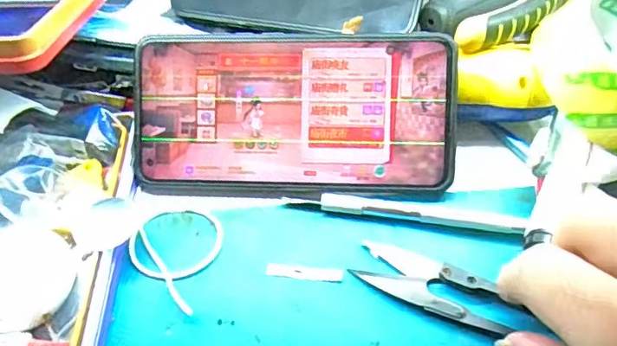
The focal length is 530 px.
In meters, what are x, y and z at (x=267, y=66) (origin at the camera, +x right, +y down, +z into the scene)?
(-0.020, -0.052, 0.260)

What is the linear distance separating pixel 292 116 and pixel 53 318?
0.453 feet

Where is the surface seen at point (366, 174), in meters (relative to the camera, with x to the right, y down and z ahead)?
(0.028, 0.001, 0.258)

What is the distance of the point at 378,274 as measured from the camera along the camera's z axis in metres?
0.23

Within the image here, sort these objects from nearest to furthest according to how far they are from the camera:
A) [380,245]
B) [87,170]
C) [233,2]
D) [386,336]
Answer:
[386,336] < [380,245] < [87,170] < [233,2]

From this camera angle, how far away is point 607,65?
22.4 centimetres

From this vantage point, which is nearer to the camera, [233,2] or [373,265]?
[373,265]

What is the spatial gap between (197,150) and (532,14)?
0.18 meters

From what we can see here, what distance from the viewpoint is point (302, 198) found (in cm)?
25.9

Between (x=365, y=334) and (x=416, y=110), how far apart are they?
4.21 inches

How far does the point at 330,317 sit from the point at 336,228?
0.04 meters

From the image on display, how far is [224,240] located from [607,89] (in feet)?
0.60

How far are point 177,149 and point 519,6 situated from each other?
184 millimetres

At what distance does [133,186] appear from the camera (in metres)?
0.27

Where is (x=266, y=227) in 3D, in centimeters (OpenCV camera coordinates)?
(-2.0, 2.6, 25.3)

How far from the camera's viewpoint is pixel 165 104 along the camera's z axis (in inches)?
10.51

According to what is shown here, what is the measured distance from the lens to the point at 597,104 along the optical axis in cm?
23.4

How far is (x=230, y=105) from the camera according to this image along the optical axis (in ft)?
0.86

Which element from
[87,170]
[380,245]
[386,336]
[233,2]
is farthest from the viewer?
[233,2]

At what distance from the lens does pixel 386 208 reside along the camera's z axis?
0.815 ft

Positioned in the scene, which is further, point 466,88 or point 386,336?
point 466,88

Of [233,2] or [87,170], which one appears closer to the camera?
[87,170]

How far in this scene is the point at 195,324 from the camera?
22.2 cm
